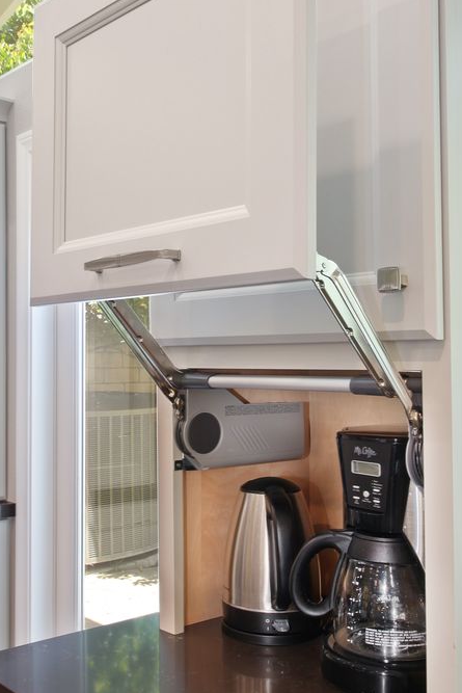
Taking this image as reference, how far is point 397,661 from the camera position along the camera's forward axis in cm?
117

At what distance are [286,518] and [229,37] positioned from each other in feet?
2.68

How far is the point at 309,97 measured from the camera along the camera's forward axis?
2.61ft

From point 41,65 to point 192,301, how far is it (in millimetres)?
430

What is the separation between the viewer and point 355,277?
1.05 metres

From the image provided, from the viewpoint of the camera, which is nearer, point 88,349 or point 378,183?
point 378,183

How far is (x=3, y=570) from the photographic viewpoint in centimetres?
258

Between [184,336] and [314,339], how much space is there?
31 centimetres

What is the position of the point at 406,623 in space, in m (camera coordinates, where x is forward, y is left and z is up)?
(1.18, -0.24, -0.38)

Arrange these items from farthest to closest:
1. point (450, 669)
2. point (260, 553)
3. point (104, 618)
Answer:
point (104, 618)
point (260, 553)
point (450, 669)

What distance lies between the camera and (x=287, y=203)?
802 mm

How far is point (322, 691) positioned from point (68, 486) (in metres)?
1.42

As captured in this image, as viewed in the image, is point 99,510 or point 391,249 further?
point 99,510

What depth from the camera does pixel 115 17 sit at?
108 centimetres

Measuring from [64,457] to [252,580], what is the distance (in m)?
1.21

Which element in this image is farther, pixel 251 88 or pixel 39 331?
pixel 39 331

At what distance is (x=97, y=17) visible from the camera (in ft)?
3.61

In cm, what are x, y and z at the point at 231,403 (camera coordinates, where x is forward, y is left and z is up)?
(149, 0, -10)

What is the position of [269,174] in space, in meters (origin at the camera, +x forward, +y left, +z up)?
(0.82, -0.04, 0.17)

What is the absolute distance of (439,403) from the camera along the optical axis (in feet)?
3.25

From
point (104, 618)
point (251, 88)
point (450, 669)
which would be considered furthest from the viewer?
point (104, 618)

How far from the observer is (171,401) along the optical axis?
4.75ft

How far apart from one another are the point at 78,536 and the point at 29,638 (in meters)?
0.34
